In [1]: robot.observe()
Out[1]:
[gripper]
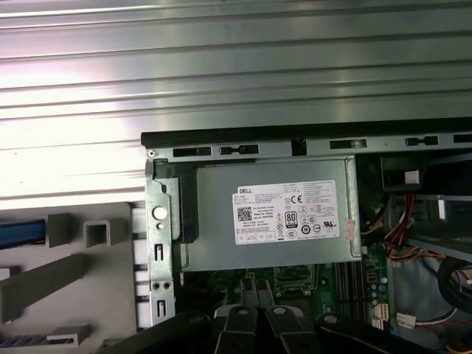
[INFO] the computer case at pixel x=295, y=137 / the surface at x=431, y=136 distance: 10.1 cm.
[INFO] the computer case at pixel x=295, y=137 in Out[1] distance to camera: 20.8 cm.
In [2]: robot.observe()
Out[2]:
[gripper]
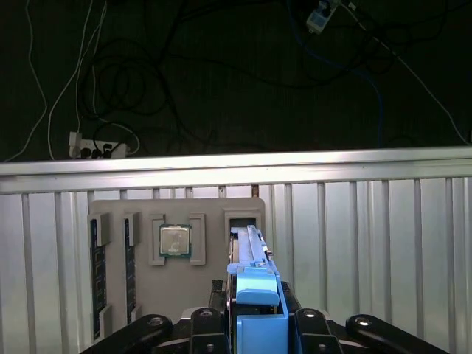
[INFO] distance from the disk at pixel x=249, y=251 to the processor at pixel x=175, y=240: 17.6 cm.
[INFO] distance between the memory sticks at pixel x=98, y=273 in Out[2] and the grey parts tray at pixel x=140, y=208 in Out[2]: 8.7 cm.
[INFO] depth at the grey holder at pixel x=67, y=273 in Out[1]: 32.9 cm.
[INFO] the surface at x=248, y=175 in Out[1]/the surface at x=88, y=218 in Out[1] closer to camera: The surface at x=248, y=175 in Out[1].
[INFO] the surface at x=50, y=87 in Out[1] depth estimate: 37.7 cm.
